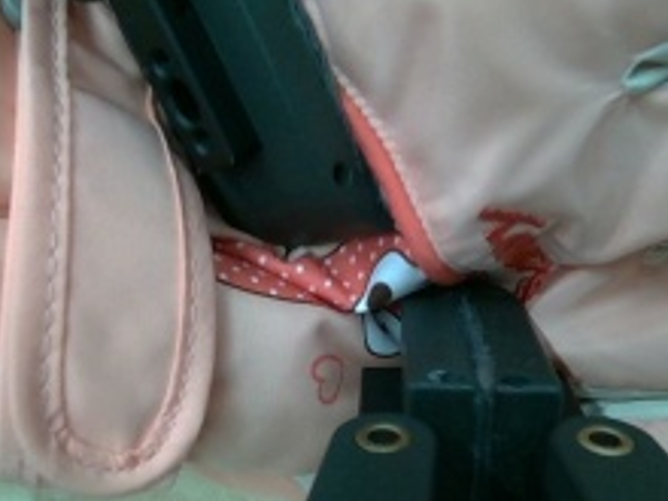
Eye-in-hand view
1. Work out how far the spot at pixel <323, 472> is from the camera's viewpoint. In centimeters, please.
Around 6.3cm.
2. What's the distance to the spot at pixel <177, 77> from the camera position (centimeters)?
The spot at pixel <177, 77> sits about 8.0cm away.
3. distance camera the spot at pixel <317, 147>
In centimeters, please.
The camera is 8.6cm from the spot at pixel <317, 147>.
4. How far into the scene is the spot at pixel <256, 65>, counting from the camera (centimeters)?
About 8.1cm from the camera.
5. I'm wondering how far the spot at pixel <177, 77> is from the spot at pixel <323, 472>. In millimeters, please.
Somewhere around 48mm.
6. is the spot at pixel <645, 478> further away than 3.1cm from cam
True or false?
True
